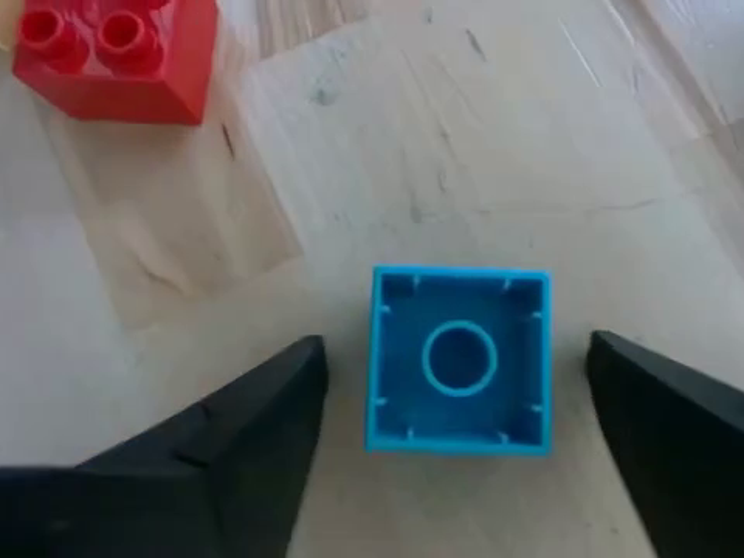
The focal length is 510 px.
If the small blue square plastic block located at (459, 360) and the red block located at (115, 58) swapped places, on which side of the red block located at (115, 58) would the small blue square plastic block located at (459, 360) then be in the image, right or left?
Left.
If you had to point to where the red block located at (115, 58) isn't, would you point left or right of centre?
Right.
